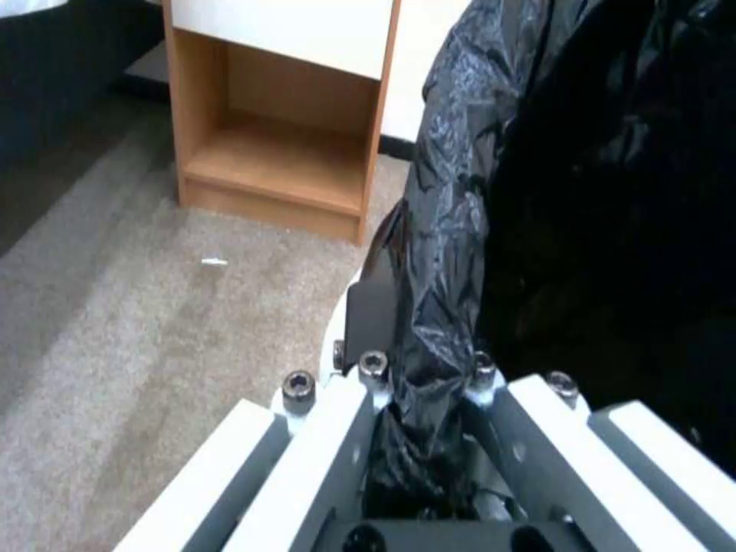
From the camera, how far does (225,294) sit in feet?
2.17

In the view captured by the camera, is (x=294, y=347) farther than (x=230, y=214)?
No

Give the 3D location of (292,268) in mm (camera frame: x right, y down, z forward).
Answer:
(-145, -10, 736)

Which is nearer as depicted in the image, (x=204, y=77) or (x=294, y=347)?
(x=294, y=347)

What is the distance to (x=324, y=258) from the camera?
77.5 cm

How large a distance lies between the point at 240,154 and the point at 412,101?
1.655 feet

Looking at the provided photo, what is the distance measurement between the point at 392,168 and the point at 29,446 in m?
0.88

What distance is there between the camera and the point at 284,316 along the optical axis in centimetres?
65.9

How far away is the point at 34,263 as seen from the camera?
2.022 feet

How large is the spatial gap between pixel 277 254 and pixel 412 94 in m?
0.56

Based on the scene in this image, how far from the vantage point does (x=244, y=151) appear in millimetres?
843

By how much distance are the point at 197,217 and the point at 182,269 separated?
12.9 cm

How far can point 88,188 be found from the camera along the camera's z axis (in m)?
0.76

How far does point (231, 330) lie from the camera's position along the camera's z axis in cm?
61.3

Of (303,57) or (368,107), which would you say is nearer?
(303,57)

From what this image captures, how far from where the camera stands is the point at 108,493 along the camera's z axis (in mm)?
431

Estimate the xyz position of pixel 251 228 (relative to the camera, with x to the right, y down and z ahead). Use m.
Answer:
(-0.242, -0.075, 0.787)
